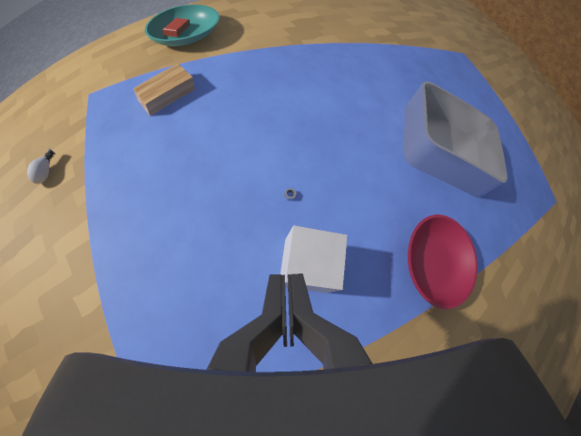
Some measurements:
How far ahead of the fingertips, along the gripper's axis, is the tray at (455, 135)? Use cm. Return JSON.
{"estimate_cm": 23}
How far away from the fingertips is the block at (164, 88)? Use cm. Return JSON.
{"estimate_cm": 24}
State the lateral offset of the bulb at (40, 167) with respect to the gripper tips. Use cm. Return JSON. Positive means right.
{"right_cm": -25}
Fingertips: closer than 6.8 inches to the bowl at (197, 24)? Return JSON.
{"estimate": false}
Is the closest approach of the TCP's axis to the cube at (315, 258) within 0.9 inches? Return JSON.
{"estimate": false}
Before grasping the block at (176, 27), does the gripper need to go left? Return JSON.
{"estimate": true}
